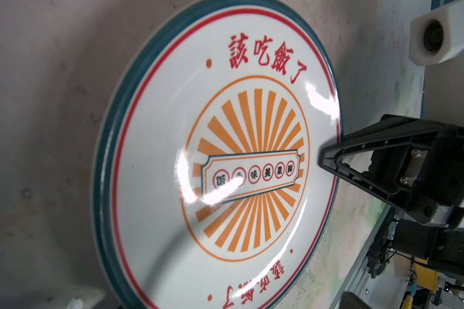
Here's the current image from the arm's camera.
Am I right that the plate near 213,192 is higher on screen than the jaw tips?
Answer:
Yes
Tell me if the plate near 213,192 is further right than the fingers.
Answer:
No
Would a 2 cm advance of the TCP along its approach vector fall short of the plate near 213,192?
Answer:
Yes
